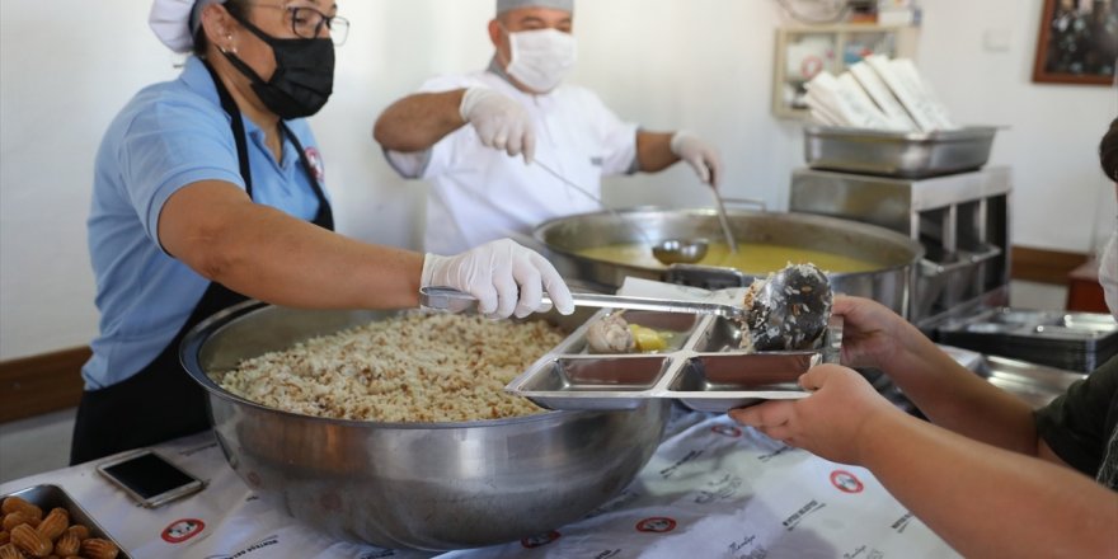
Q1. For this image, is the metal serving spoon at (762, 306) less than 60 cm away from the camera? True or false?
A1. false

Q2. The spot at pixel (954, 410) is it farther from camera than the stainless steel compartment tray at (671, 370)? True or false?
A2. true

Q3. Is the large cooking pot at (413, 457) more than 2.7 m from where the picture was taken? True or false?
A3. false

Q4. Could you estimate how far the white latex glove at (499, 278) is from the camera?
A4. 133.4 cm

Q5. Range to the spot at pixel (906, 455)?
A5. 112.9 cm

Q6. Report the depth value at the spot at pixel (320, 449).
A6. 124.3 cm

